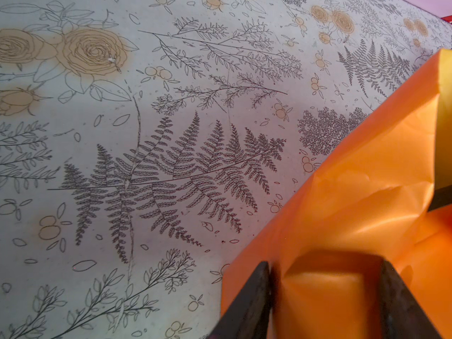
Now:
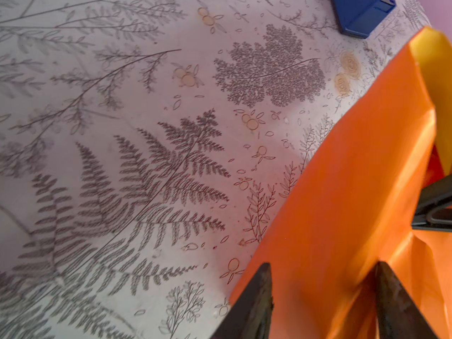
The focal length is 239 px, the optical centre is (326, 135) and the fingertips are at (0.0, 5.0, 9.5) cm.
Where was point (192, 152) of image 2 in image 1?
[253, 159]
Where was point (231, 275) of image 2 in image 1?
[219, 277]
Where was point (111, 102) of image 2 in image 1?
[228, 101]
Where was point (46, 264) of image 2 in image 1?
[130, 168]
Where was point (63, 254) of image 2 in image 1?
[141, 168]
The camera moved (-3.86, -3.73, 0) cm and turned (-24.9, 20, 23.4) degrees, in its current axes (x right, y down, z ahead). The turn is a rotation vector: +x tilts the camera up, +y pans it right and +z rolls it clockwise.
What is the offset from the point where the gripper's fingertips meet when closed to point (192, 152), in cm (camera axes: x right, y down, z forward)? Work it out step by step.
Same point in image 1: (253, 159)
Lens distortion: small
Corrected for the turn = (253, 159) rotated by (24.9, -20, -23.4) degrees = (141, 103)
Shift in x = 141 - 192 = -51 px
Pixels from centre = 141 - 326 = -185 px
Depth = (focal length × move right - pixels from centre × move ahead) / shift = (239 × (-3.86) - (-185) × 0) / (-51) = (-922.54 - 0) / (-51) = -922.54 / (-51) = 18.1 cm
Right of the camera = (x - centre x) × depth / focal length = (192 - 326) × 18.1 / 239 = -10.1 cm
Down from the camera = (y - centre y) × depth / focal length = (152 - 135) × 18.1 / 239 = 1.3 cm
From the fingertips = (right, down, depth) - fingertips = (-10.1, 1.3, 18.1) - (0.0, 5.0, 9.5) = (-10.1, -3.7, 8.6) cm
If I closed now, would that point be between the fingertips? no
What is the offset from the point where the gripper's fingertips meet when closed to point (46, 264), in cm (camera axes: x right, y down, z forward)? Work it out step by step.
Same point in image 1: (130, 168)
Lens distortion: small
Corrected for the turn = (130, 168) rotated by (24.9, -20, -23.4) degrees = (-29, 185)
Shift in y = 185 - 264 = -79 px
Pixels from centre = 185 - 135 = 50 px
Depth = (focal length × move down - pixels from centre × move ahead) / shift = (239 × (-3.73) - 50 × 0) / (-79) = (-891.47 - 0) / (-79) = -891.47 / (-79) = 11.3 cm
Right of the camera ≈ -13.3 cm
Down from the camera ≈ 5.7 cm
From the fingertips = (right, down, depth) - fingertips = (-13.3, 5.7, 11.3) - (0.0, 5.0, 9.5) = (-13.3, 0.7, 1.8) cm
If I closed now, would that point be between the fingertips? no
